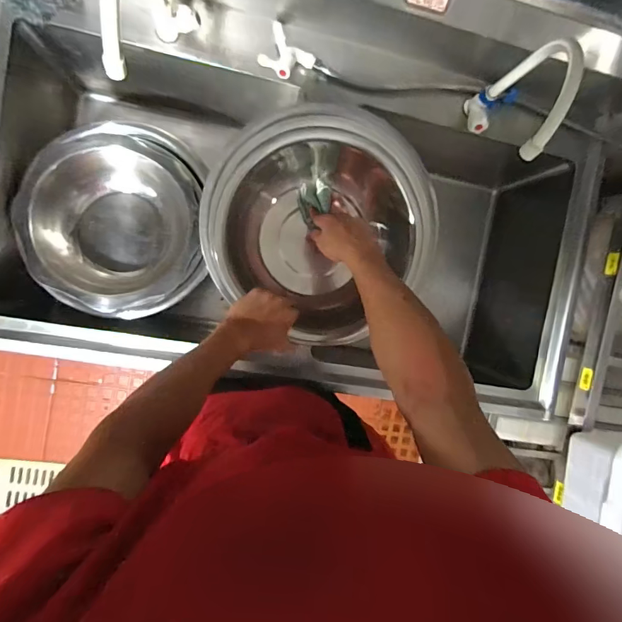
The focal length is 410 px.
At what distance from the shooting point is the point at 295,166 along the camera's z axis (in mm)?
748

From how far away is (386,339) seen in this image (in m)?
0.49

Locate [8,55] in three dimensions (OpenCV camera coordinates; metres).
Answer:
(-0.510, -0.431, 0.688)

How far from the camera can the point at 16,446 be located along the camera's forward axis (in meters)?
1.48

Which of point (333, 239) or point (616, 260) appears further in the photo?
point (616, 260)

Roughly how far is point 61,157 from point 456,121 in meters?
0.79

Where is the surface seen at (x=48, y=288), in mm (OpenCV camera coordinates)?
(-498, -43, 776)

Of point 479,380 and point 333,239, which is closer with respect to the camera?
point 333,239

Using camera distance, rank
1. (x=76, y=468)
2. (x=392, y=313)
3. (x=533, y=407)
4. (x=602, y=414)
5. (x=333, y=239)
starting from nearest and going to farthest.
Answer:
(x=76, y=468), (x=392, y=313), (x=333, y=239), (x=533, y=407), (x=602, y=414)

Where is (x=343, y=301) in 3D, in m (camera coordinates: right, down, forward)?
(0.054, -0.016, 0.674)

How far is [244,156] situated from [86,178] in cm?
36.9

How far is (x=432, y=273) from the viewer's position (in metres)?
1.18

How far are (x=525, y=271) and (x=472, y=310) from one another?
179 mm

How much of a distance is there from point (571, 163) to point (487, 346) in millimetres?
469

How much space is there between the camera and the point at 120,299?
817 millimetres

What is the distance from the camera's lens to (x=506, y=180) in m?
1.04

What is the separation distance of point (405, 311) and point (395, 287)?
4.0 cm

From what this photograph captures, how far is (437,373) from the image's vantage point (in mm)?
418

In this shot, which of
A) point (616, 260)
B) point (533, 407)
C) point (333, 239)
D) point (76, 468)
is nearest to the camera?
point (76, 468)

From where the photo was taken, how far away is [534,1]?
0.64m

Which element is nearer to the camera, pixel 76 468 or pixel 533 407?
pixel 76 468

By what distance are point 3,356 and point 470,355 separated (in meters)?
1.53

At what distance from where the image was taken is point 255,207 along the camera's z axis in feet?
2.28
